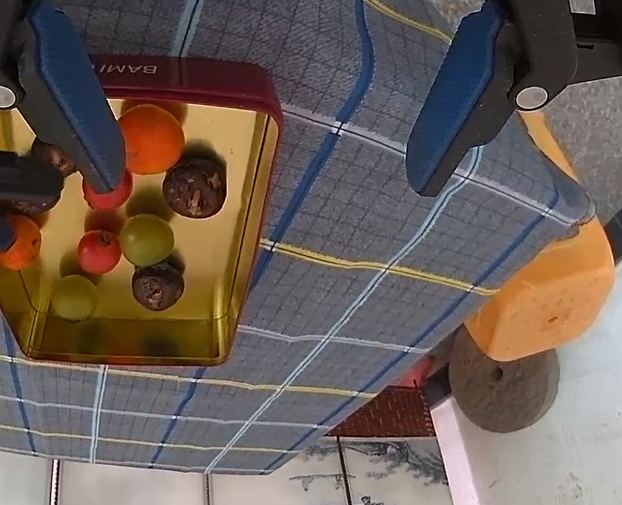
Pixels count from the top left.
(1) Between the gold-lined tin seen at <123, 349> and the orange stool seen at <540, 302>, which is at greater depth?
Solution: The orange stool
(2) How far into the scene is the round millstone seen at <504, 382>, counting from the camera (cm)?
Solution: 150.3 centimeters
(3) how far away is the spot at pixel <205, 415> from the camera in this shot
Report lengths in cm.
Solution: 54.2 centimeters
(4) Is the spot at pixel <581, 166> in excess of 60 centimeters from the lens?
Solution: Yes
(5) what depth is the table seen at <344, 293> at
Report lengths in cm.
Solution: 39.5 centimeters
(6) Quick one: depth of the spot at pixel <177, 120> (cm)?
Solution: 23.3 centimeters
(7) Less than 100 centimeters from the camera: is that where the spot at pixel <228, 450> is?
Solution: Yes
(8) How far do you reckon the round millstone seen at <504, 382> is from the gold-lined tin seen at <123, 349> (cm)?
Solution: 150.1 centimeters
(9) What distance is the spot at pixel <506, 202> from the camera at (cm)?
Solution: 33.9 centimeters
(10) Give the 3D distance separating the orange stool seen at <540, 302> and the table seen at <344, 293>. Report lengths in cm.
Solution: 55.9 centimeters
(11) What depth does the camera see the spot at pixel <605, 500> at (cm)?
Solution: 108.9 centimeters
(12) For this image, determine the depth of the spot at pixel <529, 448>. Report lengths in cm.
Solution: 143.5 centimeters
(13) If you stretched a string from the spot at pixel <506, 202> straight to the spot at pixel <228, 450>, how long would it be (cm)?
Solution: 54.9 centimeters
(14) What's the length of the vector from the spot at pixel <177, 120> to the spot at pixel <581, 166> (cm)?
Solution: 128.1 centimeters
